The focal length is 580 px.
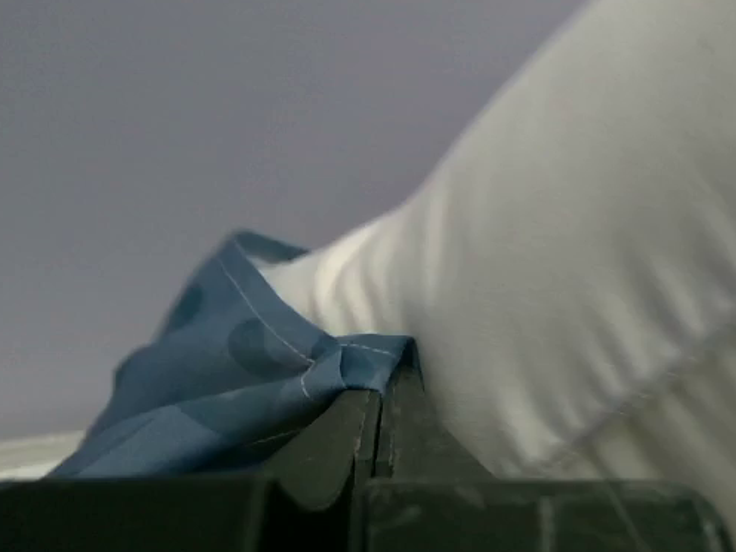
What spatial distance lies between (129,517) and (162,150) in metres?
0.55

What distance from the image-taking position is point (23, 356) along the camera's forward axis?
614 mm

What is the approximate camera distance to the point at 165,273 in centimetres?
64.4

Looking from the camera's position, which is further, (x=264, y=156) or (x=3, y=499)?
(x=264, y=156)

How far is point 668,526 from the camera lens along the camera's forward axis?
0.03 m

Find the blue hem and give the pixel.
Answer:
[342,361]

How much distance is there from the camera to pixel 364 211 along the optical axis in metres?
0.75

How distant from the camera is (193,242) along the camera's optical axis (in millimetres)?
637

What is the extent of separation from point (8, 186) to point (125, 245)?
0.388 feet

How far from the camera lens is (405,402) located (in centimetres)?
11.1

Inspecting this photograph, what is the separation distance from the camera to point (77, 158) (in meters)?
0.51

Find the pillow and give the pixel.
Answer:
(644, 241)

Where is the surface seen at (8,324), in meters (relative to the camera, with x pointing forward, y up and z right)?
(0.581, -0.047, -0.344)

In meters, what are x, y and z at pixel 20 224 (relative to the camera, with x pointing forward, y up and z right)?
(0.524, 0.043, -0.297)

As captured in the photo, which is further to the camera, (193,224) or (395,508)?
(193,224)

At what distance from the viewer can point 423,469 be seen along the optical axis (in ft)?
0.26

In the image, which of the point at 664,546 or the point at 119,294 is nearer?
the point at 664,546

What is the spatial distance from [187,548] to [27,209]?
0.56 m

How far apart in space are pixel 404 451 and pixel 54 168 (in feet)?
1.67
